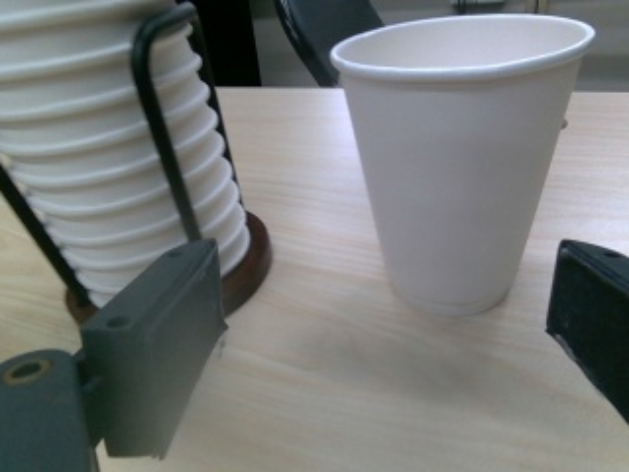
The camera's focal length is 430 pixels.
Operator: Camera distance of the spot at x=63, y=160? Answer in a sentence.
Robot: In camera coordinates, the spot at x=63, y=160 has a depth of 15.9 cm.
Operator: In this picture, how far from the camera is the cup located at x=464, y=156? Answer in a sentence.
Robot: Relative to the camera, the cup located at x=464, y=156 sits at a depth of 13.4 cm.
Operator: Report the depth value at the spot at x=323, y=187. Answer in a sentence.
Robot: The camera is separated from the spot at x=323, y=187 by 30.0 cm.
